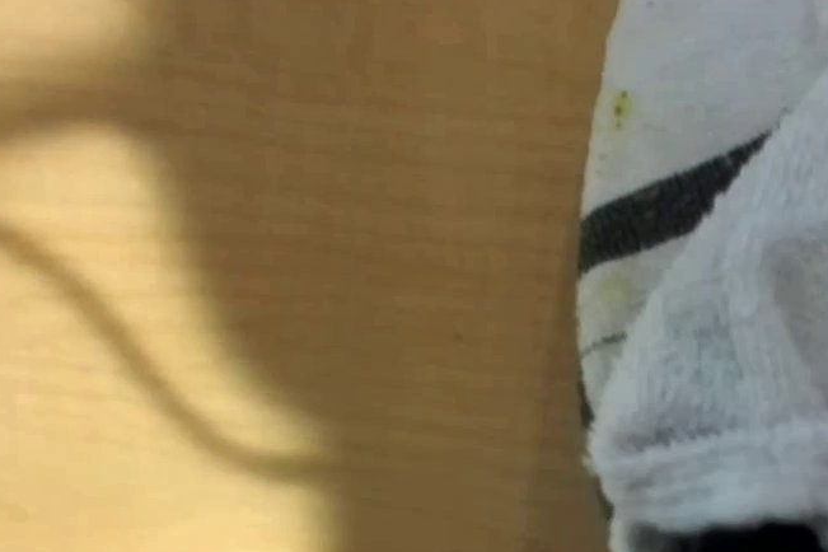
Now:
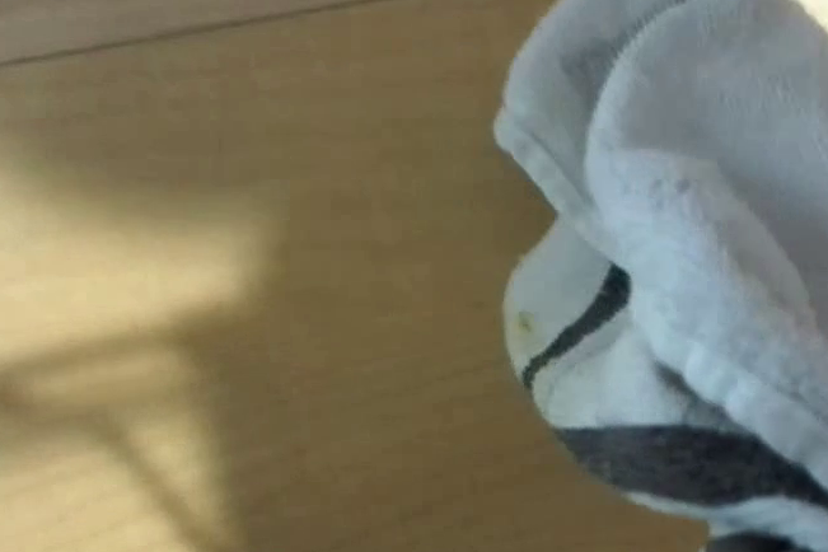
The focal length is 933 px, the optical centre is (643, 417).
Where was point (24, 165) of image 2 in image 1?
out of view
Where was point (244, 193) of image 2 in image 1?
out of view
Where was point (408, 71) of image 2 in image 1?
out of view
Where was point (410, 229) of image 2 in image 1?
out of view
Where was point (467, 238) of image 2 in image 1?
out of view
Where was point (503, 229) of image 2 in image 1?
out of view
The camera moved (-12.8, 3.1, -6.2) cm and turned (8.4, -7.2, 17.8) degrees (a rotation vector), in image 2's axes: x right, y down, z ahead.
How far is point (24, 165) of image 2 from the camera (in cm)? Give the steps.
Match in image 1: out of view, so can't triangulate
Depth ≈ 26.0 cm
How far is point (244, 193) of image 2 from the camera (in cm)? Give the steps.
Match in image 1: out of view, so can't triangulate
Depth ≈ 26.6 cm
